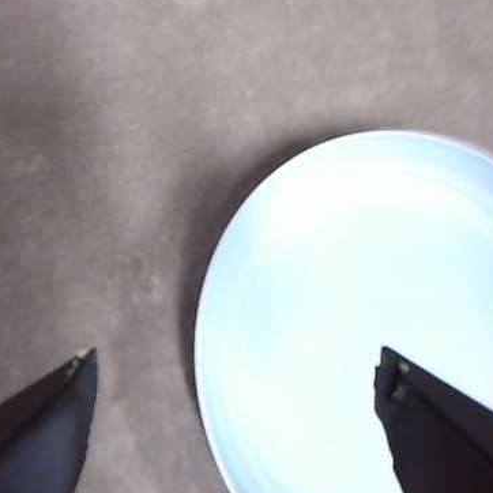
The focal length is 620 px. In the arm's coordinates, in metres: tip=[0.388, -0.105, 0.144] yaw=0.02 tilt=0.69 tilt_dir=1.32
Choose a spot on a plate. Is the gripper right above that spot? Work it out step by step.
Plate: at (410, 243)
Spot straight below the gripper: (169, 402)
Gap right in the picture: about 0.112 m
Gap up in the picture: about 0.075 m
Picture right, in the arm's axes = (cos(yaw), sin(yaw)) = (cos(0.02), sin(0.02)) = (1.000, 0.020)
Picture up, in the arm's axes = (-sin(yaw), cos(yaw)) = (-0.020, 1.000)
Move = gap right * picture right + gap up * picture up = 0.112 * (1.000, 0.020) + 0.075 * (-0.020, 1.000) = (0.111, 0.077) m
New position = tip + move = (0.388, -0.105) + (0.111, 0.077) = (0.499, -0.028) m
Distance to move = sqrt(0.111^2 + 0.077^2) = 0.135 m
Lined up (within 0.02 m)? 0.135 >= 0.02, so no
